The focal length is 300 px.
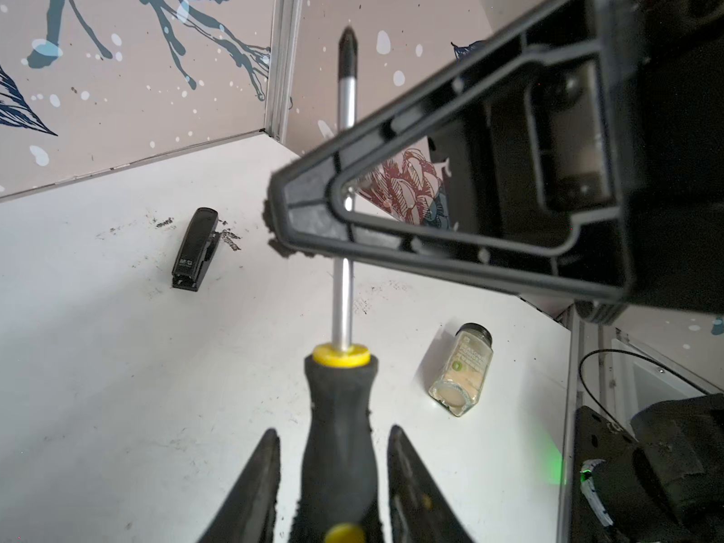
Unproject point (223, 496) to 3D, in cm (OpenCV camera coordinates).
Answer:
(-11.3, 17.1, 24.0)

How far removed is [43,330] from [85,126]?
0.320m

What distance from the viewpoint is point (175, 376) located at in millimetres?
285

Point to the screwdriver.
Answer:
(340, 404)

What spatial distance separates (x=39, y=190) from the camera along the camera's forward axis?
39.5 centimetres

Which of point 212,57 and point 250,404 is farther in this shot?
point 212,57

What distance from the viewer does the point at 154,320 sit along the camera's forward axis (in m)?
0.314

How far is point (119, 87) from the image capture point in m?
0.434

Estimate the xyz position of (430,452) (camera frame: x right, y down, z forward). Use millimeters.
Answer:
(68, 172, 324)

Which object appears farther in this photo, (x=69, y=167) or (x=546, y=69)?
(x=69, y=167)

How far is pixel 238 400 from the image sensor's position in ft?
0.955

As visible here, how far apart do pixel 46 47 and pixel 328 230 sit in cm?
55.1

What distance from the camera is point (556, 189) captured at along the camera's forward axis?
0.079 m

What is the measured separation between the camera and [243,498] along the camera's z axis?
6.5 centimetres

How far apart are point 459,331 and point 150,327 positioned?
14.40 inches

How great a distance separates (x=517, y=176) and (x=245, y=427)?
29.3 centimetres

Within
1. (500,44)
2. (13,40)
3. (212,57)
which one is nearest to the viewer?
(500,44)

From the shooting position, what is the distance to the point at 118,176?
1.443 feet
